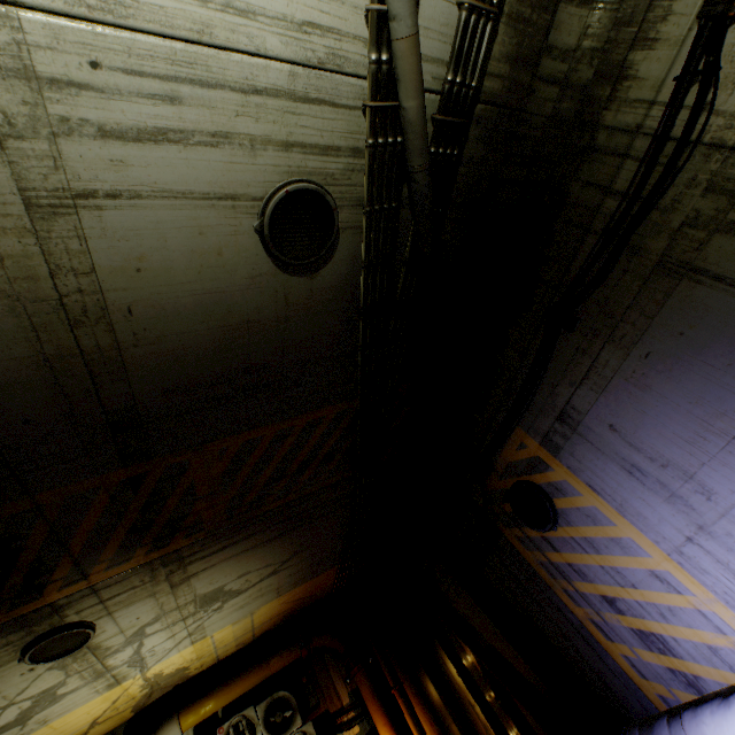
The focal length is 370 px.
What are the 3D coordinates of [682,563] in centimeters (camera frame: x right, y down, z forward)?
(366, 227, 427)

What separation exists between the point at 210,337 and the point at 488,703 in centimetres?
971

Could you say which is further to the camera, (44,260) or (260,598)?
(260,598)

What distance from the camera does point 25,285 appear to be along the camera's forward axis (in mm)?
2773

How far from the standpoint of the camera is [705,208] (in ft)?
11.3

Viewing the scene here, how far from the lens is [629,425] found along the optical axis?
4.43 m

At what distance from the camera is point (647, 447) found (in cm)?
432

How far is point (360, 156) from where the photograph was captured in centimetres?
356

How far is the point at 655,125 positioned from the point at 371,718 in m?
12.3

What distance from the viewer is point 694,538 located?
162 inches

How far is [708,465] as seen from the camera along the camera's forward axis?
3.87 meters

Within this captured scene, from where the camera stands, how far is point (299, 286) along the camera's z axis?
4.04 meters

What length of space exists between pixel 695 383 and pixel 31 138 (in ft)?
19.6

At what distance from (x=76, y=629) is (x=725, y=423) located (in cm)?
856

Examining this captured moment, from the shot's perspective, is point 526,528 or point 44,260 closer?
point 44,260

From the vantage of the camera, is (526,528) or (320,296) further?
(526,528)

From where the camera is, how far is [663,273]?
151 inches

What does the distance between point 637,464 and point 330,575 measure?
313 inches

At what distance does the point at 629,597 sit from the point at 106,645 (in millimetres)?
8052

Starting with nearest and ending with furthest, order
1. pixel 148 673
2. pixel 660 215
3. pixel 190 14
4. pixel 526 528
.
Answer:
1. pixel 190 14
2. pixel 660 215
3. pixel 526 528
4. pixel 148 673

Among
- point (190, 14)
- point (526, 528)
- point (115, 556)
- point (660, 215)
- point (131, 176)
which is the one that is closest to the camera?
point (190, 14)

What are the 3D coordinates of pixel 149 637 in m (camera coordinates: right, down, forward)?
(-3.94, 4.90, 6.66)

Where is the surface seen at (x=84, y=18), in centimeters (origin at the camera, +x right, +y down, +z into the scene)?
(-169, -208, 219)
